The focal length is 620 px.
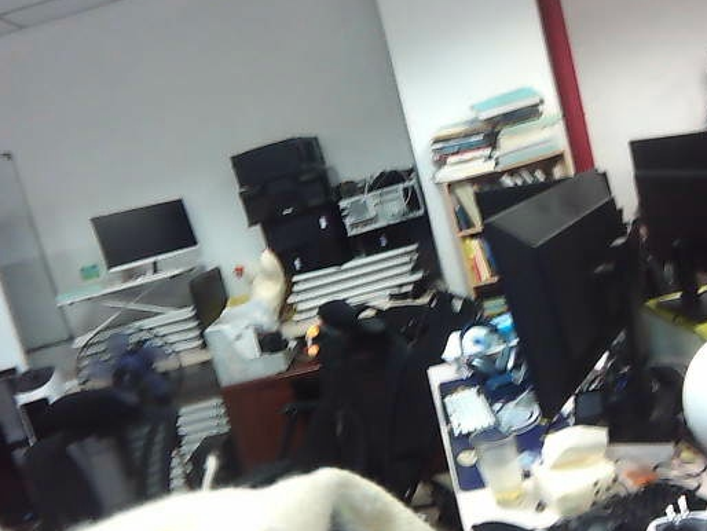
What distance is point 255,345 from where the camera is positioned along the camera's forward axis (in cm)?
303.8

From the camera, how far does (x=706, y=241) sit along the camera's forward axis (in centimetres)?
154.7

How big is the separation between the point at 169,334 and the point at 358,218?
4.356ft

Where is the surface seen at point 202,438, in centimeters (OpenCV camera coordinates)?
(-84.1, 96.5, 352.5)

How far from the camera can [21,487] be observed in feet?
11.978

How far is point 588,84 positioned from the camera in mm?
3789

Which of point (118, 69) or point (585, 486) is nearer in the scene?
point (585, 486)

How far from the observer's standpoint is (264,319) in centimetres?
318.4

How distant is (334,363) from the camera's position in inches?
79.78

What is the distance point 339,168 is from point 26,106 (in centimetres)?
187.7

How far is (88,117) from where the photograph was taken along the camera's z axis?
3.791 metres

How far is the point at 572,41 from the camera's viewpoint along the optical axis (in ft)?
12.294

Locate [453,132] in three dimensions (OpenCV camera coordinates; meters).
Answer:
(0.515, -0.685, 3.218)

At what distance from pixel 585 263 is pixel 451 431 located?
63.4 cm

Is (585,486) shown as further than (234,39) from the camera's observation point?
No

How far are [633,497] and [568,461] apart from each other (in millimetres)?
129

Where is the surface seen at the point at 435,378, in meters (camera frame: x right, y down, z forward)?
(0.273, 0.378, 2.073)

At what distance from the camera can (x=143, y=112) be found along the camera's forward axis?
3783mm

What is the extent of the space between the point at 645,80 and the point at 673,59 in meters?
0.199

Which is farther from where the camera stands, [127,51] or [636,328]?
[127,51]

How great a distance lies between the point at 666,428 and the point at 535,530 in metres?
0.354
